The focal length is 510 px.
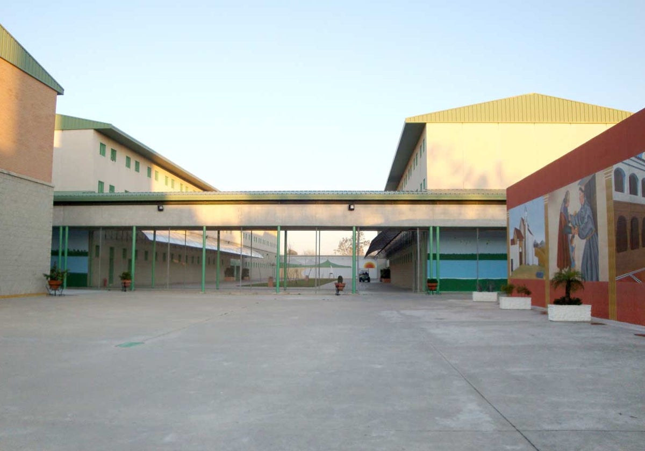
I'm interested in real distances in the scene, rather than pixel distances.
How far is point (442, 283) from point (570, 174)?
14.3 m

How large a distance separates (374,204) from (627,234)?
53.9ft

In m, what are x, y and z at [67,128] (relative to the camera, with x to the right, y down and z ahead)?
(-19.04, -7.24, 38.00)

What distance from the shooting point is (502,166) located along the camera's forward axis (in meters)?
35.6

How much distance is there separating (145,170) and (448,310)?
3569 cm

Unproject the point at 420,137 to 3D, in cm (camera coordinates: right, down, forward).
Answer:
(756, -681, 3922)

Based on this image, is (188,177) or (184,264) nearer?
(184,264)

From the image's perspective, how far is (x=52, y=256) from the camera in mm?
32750

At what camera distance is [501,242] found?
29.4 metres

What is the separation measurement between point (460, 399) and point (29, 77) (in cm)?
2502

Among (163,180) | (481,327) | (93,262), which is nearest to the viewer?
(481,327)

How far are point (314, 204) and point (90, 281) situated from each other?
15852mm

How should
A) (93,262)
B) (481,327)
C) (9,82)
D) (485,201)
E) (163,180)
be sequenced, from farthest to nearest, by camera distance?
(163,180)
(93,262)
(485,201)
(9,82)
(481,327)

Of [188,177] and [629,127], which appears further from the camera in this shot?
[188,177]

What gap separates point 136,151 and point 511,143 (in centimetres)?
3054

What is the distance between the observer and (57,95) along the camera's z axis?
84.2 ft

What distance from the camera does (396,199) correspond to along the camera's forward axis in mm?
28109

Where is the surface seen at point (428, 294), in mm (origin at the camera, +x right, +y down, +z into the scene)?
(5927, 3856, 28422)

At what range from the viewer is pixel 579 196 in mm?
15531

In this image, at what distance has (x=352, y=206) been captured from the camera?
28188mm

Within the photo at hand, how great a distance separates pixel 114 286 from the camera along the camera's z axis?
1325 inches

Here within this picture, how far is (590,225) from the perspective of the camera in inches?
575

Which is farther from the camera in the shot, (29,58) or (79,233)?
(79,233)
